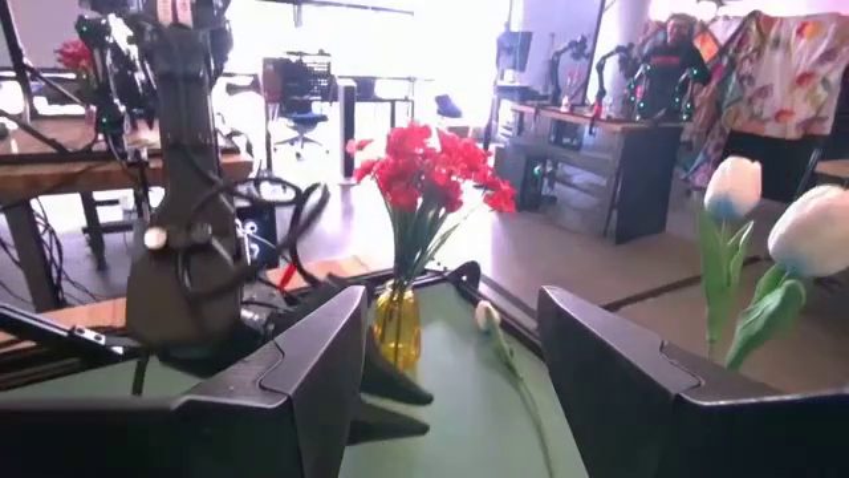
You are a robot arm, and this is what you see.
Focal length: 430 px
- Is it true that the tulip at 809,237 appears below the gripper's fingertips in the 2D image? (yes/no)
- no
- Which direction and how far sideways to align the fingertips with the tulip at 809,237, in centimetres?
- 17.3 cm to the right
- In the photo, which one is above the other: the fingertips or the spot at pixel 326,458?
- the fingertips
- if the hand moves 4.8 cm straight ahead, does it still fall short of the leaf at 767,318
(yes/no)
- yes
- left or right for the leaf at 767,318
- right
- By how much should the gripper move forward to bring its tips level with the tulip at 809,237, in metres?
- about 0.093 m
